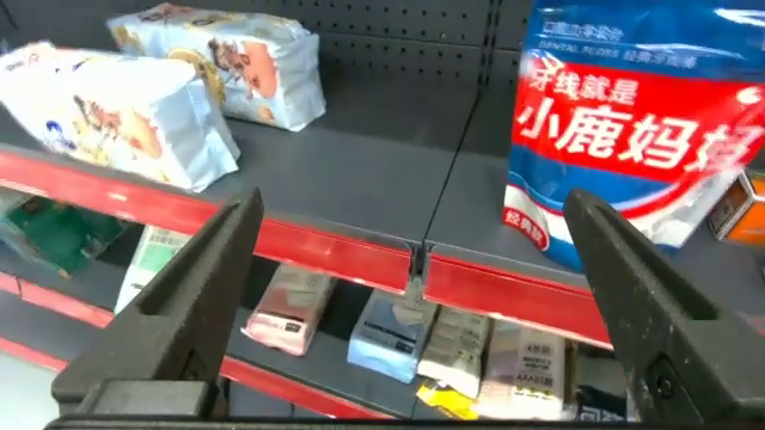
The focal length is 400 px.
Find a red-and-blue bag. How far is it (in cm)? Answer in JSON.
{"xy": [632, 126], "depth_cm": 24.4}
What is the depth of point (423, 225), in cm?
33.6
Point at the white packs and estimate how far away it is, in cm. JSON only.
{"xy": [114, 114], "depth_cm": 33.0}
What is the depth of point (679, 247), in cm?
28.4
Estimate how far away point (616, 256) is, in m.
0.100
